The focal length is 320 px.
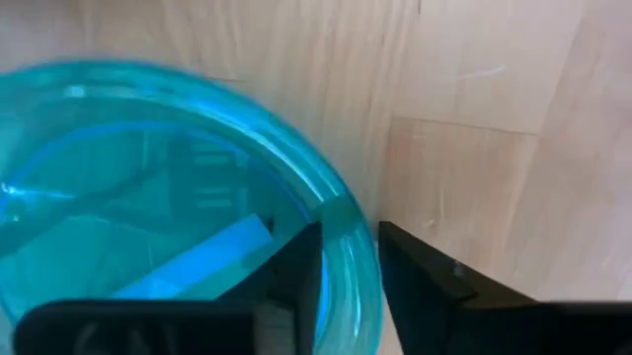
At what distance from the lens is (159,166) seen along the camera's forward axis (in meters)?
0.10

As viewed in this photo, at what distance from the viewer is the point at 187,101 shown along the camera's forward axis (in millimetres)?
94

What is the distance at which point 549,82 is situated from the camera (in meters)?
0.09

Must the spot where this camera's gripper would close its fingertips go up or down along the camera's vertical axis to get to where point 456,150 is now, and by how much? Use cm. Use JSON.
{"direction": "up", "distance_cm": 2.7}

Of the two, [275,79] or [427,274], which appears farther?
[275,79]

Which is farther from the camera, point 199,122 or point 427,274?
point 199,122

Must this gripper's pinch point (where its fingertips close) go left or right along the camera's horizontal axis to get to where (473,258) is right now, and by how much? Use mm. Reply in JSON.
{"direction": "right", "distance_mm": 43}

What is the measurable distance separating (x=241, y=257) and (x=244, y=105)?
1.97 inches

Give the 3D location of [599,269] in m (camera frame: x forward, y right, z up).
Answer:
(0.111, 0.098, -0.031)

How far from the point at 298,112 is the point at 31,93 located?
0.08 meters

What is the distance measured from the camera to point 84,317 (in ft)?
0.12

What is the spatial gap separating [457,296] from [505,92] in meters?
0.07

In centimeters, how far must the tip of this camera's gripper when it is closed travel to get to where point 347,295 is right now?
2.2

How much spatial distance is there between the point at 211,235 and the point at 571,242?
0.394ft

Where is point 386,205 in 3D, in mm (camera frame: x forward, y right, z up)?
(105, 23, -8)

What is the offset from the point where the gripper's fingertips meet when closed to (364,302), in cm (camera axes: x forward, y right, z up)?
(0.5, 0.7, -2.5)

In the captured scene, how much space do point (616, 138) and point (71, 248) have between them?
17.7 cm

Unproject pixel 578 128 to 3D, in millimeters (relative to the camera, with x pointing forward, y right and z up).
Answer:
(97, 79, 15)

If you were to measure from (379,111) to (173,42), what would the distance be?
6.2cm

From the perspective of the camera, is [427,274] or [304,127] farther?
[304,127]

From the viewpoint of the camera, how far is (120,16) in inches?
3.49

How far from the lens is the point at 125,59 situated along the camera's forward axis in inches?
3.61

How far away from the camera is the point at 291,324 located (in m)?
0.05

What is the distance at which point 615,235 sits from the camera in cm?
10.7

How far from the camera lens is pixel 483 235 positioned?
10.8 cm
